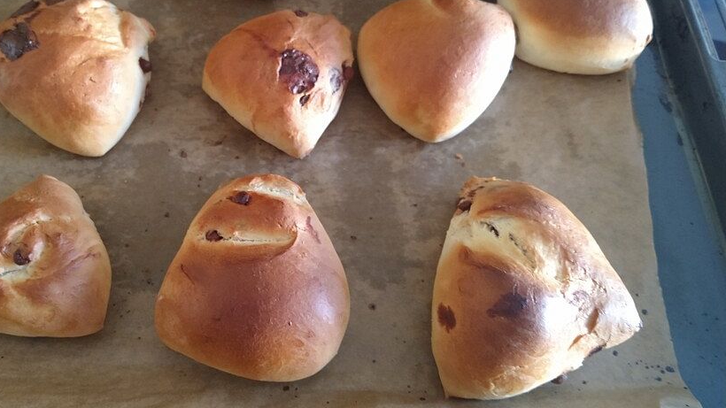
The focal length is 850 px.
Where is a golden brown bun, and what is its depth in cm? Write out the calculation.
Position in the image: (520, 293)
Endpoints: (514, 394), (525, 183)
Apparent span = √((525 - 514)² + (394 - 183)²) = 211 px
Actual span ≈ 9.7 cm
Depth = focal length × actual span / apparent span = 850 × 9.7 / 211 = 39.1 cm
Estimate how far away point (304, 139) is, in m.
0.447
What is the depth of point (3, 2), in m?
0.506
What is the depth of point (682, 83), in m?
0.479
